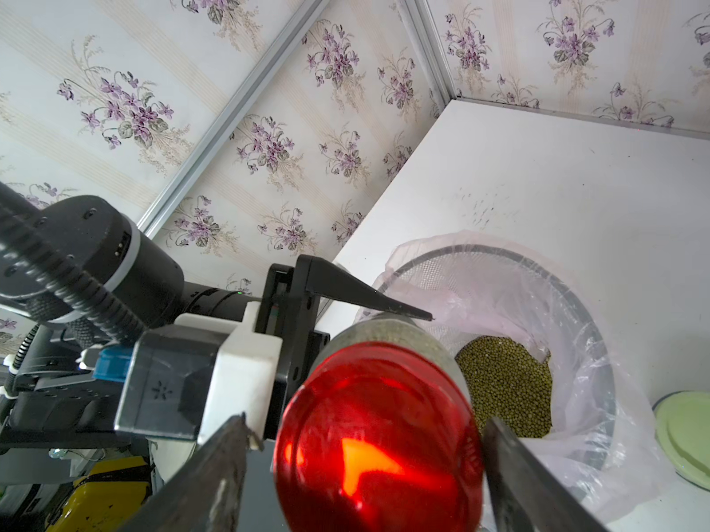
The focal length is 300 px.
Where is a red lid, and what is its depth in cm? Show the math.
Pixel: (380, 459)
Endpoints: (278, 436), (478, 436)
Apparent span = 478 - 278 = 200 px
True span ~ 5.9 cm
Distance = focal length * true span / apparent span = 300 * 5.9 / 200 = 8.8 cm
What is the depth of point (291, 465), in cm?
8.6
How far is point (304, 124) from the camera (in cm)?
66.2
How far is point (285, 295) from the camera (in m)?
0.176
